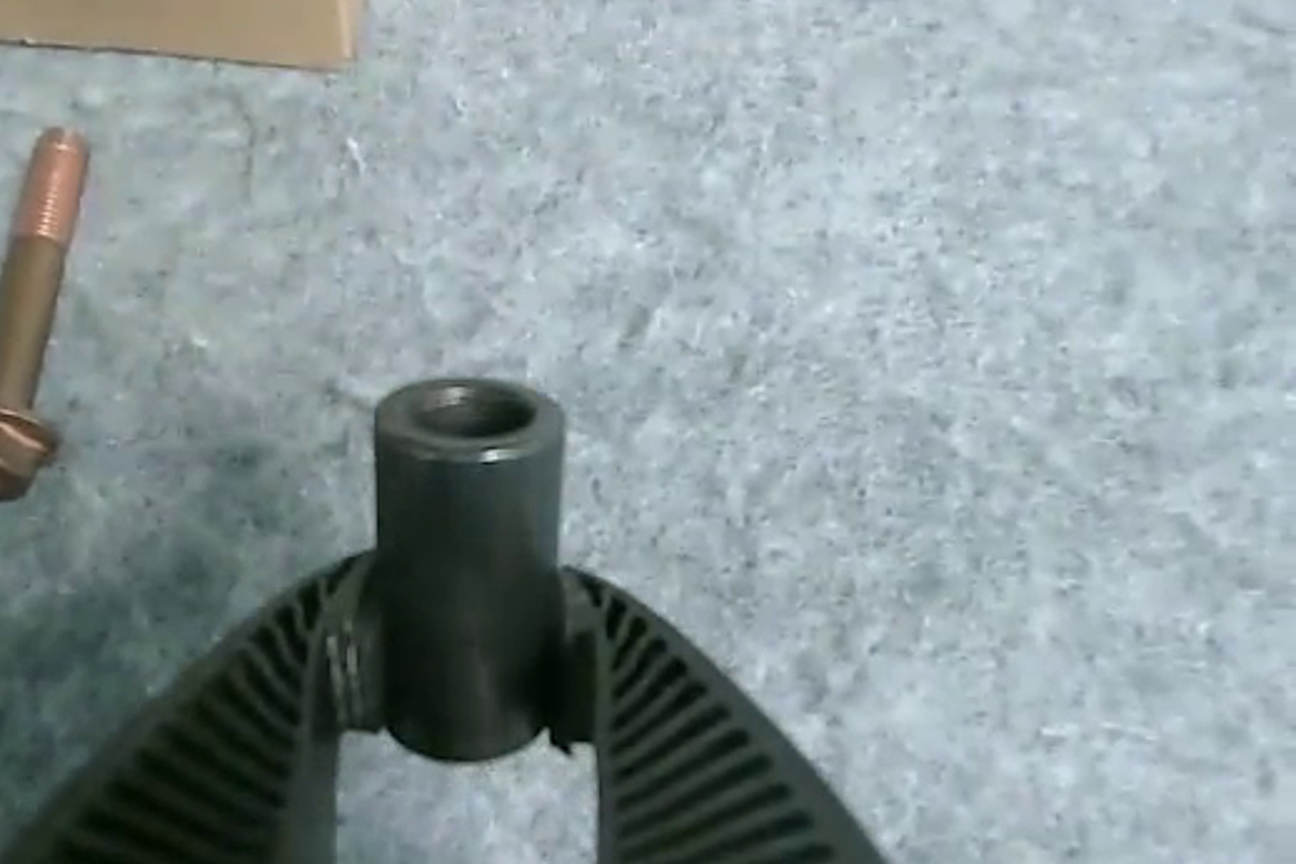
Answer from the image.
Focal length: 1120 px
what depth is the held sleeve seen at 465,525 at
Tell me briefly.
Roughly 0.108 m.
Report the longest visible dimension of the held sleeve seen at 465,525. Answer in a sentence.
It's 0.040 m long.
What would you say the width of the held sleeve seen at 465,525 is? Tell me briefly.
0.018 m wide.
